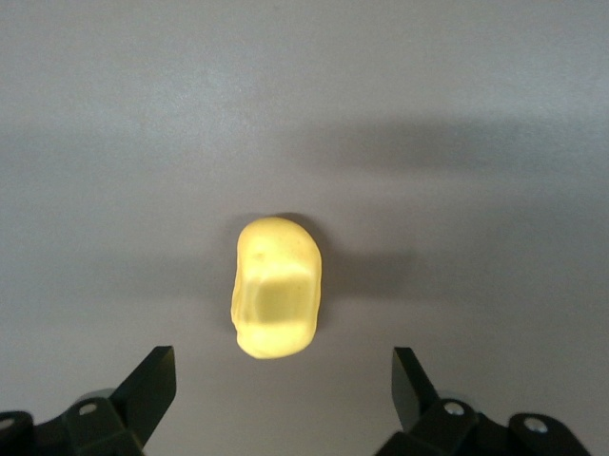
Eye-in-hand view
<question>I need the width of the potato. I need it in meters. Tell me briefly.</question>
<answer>About 0.054 metres, judging by the image.</answer>
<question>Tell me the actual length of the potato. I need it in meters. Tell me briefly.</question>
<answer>Estimated 0.088 metres.</answer>
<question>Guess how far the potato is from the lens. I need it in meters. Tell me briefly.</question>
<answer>0.219 metres.</answer>
